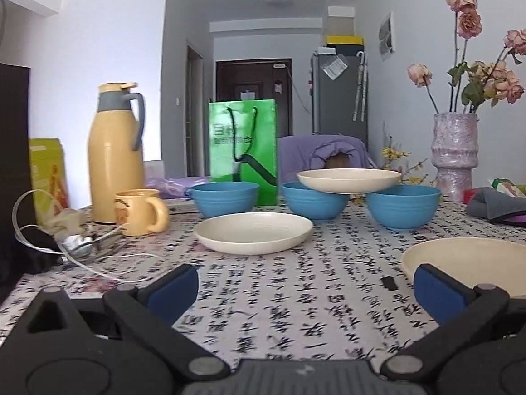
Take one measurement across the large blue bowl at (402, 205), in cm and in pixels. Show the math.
True size ≈ 12.4 cm
Opposite edges: (368, 207), (437, 207)
Apparent size = 437 - 368 = 69 px
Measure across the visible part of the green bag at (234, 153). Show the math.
True size ≈ 17.1 cm
Opposite edges: (209, 153), (276, 153)
Apparent size = 276 - 209 = 67 px
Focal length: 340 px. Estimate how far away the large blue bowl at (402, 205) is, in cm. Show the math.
Depth = focal length · true size / apparent size = 340 · 12.4 / 69 = 61.1 cm
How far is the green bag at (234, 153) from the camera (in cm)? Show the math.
Depth = focal length · true size / apparent size = 340 · 17.1 / 67 = 86.8 cm
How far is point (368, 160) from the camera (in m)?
1.549
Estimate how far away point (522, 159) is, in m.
1.011
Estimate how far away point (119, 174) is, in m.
0.642
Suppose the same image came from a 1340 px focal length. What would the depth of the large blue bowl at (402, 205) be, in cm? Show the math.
Depth = focal length · true size / apparent size = 1340 · 12.4 / 69 = 240.8 cm
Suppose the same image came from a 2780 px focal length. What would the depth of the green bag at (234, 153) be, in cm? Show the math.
Depth = focal length · true size / apparent size = 2780 · 17.1 / 67 = 709.5 cm
